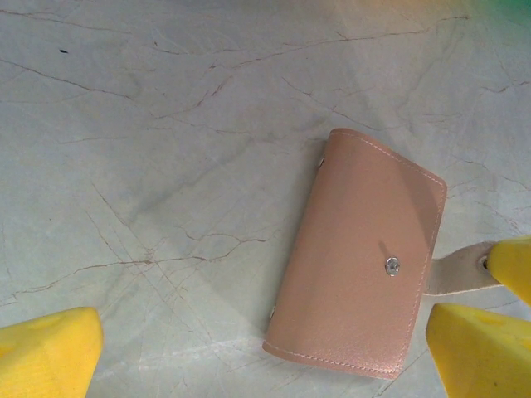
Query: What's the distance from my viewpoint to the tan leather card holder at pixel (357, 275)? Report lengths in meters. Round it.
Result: It's about 0.15 m away.
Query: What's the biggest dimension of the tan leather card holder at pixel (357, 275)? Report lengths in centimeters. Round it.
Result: I'd guess 10 cm.
